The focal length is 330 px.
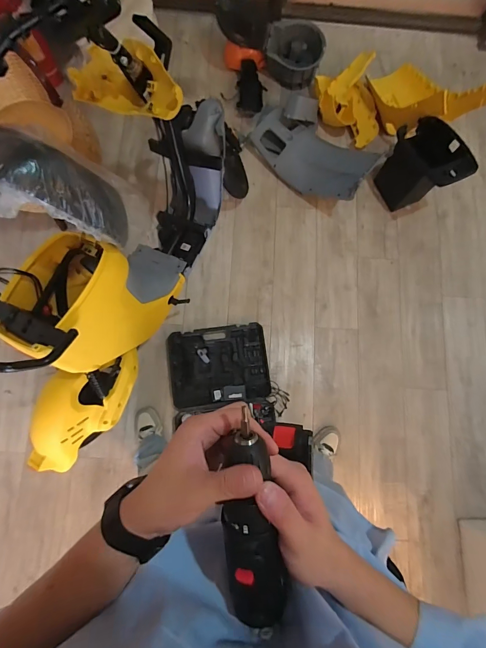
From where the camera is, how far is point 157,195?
1527mm

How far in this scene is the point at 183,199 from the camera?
1276 mm

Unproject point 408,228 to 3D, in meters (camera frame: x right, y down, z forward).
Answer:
(0.787, -0.454, 1.554)

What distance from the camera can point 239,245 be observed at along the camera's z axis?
154.5cm

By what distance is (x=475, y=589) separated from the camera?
4.318 feet

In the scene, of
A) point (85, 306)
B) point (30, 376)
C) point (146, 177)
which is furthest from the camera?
point (146, 177)

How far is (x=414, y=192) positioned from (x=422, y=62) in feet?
2.440

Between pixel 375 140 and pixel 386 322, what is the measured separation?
0.910m

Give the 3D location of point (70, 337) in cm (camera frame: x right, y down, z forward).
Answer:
(-43.1, 3.4, 81.4)

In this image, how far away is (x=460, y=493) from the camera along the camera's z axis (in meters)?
1.442

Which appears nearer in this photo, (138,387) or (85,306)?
(85,306)

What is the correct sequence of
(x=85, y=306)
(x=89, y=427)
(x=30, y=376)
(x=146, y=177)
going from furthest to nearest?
1. (x=146, y=177)
2. (x=30, y=376)
3. (x=89, y=427)
4. (x=85, y=306)

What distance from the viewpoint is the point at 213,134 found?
1050 mm

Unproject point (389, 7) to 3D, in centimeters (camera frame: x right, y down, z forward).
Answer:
(78.6, -170.0, 174.9)

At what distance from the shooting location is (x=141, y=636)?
25.1cm

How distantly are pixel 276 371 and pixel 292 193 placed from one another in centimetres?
83.6

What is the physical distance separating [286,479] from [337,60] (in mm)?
1927

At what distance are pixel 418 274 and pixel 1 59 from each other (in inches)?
62.85

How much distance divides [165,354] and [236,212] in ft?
2.443

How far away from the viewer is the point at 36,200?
633 millimetres

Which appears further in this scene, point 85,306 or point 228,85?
point 228,85

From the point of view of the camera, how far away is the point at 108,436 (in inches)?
52.81

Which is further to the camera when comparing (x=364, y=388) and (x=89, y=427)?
(x=364, y=388)
